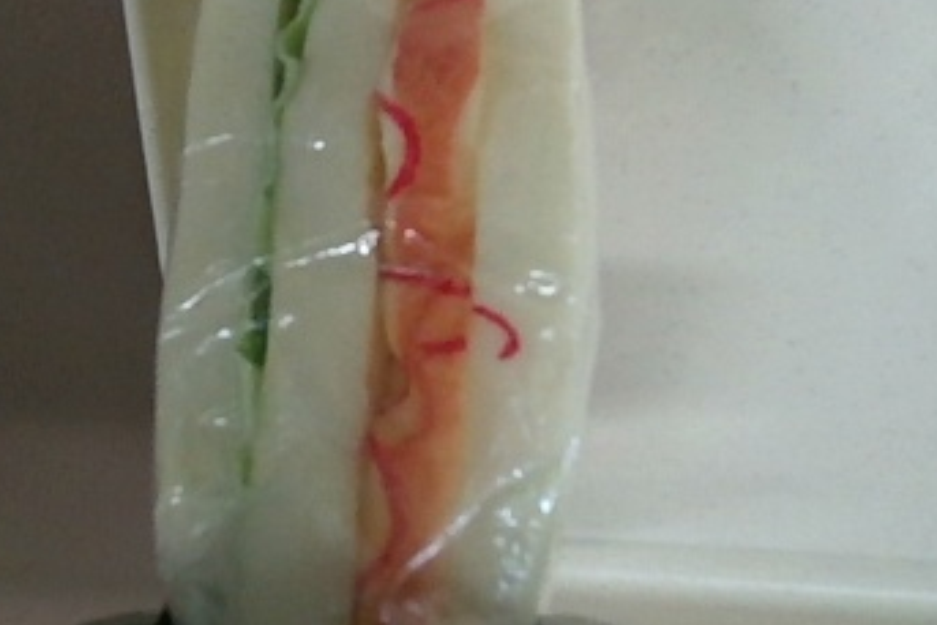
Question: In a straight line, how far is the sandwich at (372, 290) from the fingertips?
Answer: around 6 centimetres

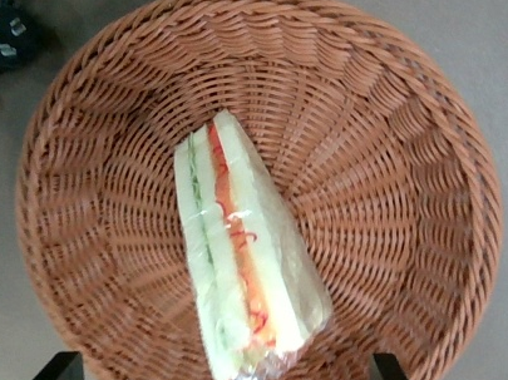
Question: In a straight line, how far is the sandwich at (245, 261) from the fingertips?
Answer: around 8 centimetres

